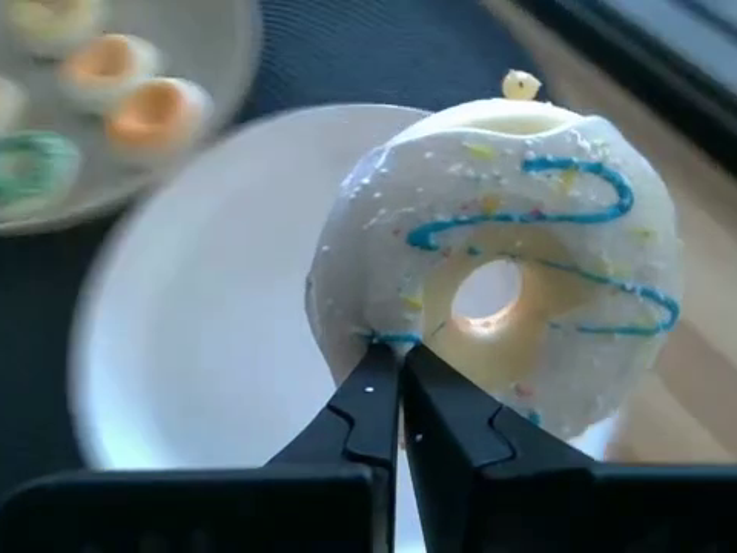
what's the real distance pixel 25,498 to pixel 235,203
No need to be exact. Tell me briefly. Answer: The estimated distance from pixel 235,203 to pixel 25,498 is 21 cm.
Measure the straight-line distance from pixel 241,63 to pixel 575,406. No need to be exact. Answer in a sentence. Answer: The direct distance between pixel 241,63 and pixel 575,406 works out to 22 cm.
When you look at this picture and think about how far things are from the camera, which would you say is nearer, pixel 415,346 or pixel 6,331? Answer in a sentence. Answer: Comparing pixel 415,346 with pixel 6,331, the nearer to the camera is pixel 415,346.
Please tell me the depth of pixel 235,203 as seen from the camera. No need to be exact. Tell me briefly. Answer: The picture puts pixel 235,203 at a depth of 23 cm.
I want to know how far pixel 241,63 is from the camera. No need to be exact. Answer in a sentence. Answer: The estimated depth of pixel 241,63 from the camera is 25 cm.
